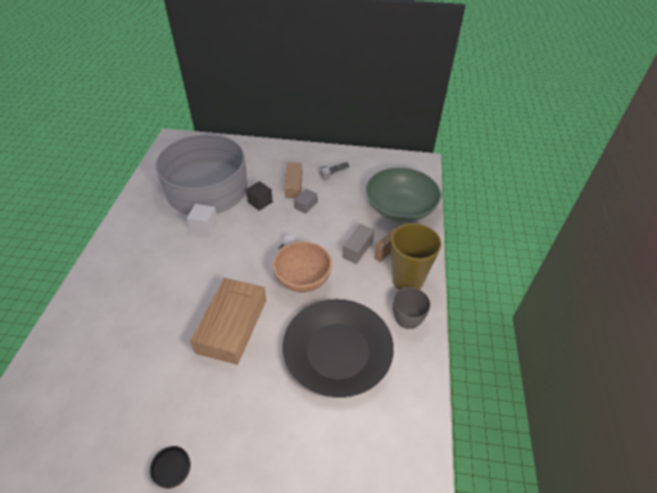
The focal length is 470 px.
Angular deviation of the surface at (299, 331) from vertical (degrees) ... 63
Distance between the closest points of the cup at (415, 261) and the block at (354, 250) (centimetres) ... 6.3
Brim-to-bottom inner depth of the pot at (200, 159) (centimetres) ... 7.1
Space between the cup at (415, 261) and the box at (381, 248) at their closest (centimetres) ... 2.7
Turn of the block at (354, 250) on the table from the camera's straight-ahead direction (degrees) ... 30
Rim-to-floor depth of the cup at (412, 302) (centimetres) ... 4.2
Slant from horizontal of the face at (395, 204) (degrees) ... 0
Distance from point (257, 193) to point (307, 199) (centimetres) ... 10.0
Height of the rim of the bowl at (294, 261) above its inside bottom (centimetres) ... 4.0
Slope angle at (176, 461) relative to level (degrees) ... 0
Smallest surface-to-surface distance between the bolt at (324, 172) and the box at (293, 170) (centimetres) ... 3.6
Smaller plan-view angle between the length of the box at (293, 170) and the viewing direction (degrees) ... 1
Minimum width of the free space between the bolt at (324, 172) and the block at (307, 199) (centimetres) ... 5.8
